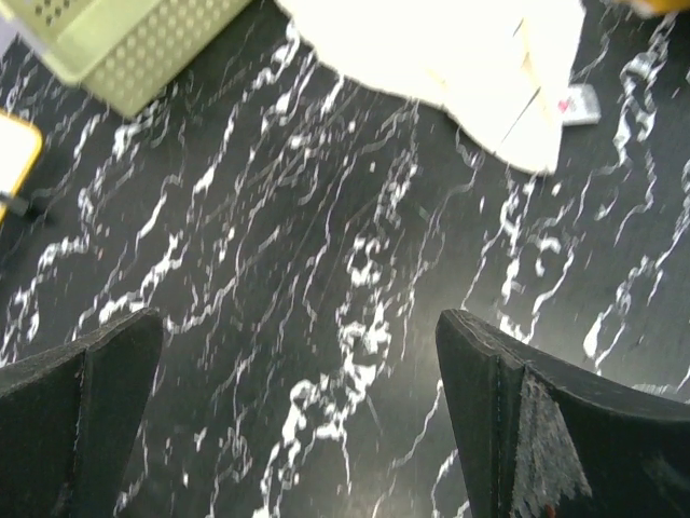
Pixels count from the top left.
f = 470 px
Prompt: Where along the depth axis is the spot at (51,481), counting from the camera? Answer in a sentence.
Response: The spot at (51,481) appears at a camera distance of 83 millimetres.

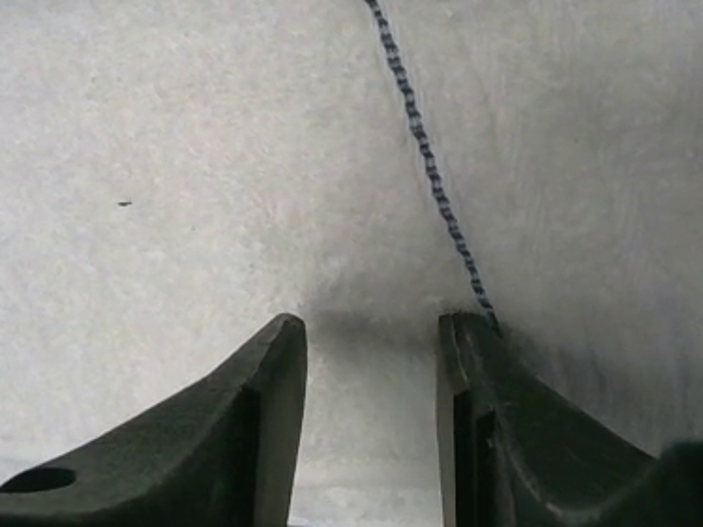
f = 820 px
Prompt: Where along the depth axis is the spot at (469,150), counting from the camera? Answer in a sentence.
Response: The spot at (469,150) appears at a camera distance of 134 millimetres.

